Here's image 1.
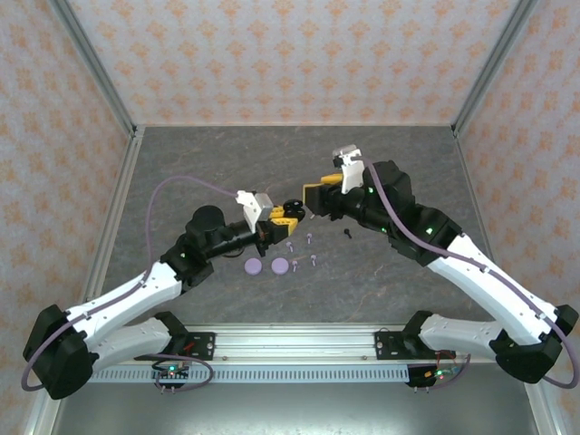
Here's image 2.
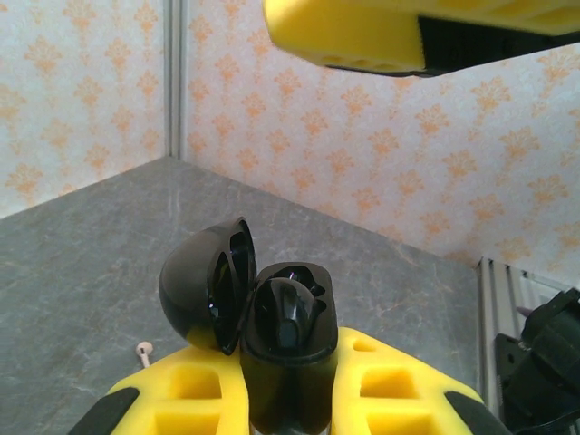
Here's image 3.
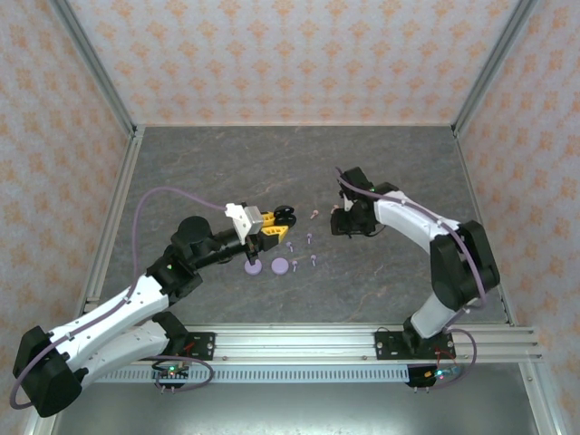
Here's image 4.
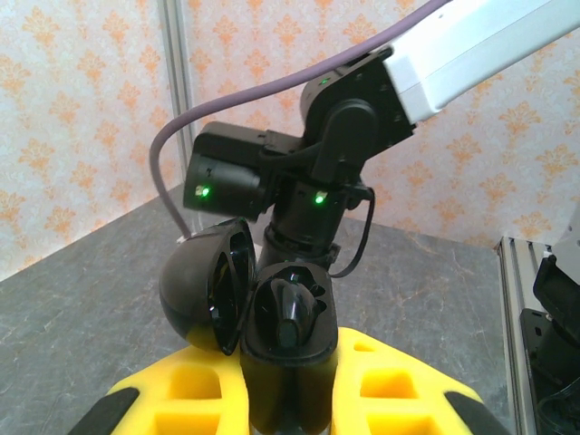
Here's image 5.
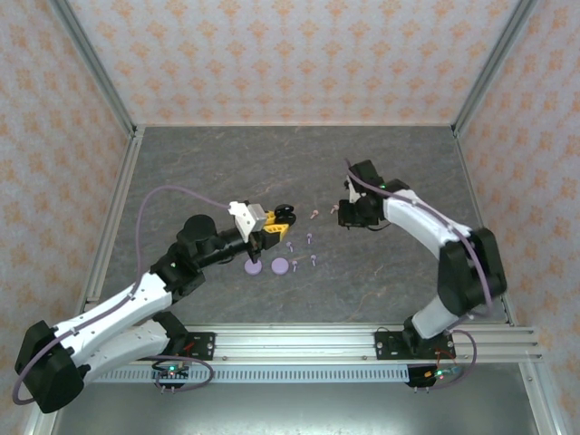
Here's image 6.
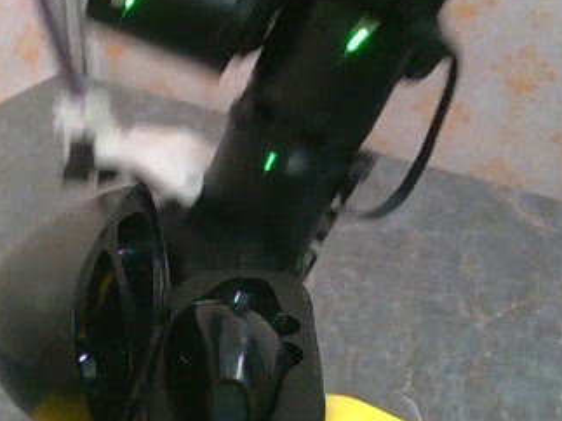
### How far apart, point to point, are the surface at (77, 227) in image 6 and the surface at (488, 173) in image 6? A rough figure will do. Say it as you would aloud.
seven hundred twenty-one millimetres

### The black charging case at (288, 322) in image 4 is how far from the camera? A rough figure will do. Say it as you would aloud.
sixty-seven millimetres

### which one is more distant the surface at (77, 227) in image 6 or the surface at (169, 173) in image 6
the surface at (169, 173) in image 6

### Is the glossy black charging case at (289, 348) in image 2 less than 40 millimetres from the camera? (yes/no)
no

